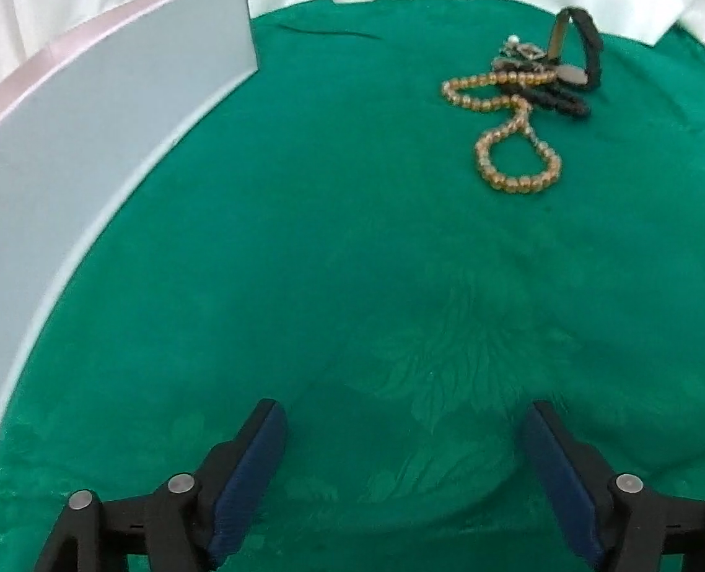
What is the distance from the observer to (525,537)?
0.277 feet

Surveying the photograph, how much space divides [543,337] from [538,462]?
50mm

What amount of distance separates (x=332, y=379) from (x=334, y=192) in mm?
92

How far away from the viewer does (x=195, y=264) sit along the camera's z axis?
15.8 cm

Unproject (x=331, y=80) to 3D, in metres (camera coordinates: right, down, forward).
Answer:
(-0.020, -0.150, 0.251)

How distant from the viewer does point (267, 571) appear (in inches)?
3.43

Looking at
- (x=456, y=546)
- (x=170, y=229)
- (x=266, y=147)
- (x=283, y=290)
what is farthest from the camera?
(x=266, y=147)

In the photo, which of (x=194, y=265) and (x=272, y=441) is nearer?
(x=272, y=441)

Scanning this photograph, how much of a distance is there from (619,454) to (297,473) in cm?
10.3

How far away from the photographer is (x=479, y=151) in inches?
7.17

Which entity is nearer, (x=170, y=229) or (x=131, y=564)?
(x=131, y=564)

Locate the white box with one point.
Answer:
[65, 156]

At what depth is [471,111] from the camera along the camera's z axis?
0.702ft

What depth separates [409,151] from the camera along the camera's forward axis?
19.1 centimetres

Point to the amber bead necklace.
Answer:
(514, 142)

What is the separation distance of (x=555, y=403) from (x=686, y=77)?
0.47 meters

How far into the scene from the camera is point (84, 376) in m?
0.13

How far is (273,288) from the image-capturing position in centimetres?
14.7

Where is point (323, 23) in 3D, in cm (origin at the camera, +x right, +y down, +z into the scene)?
(-4.1, -28.0, 34.0)
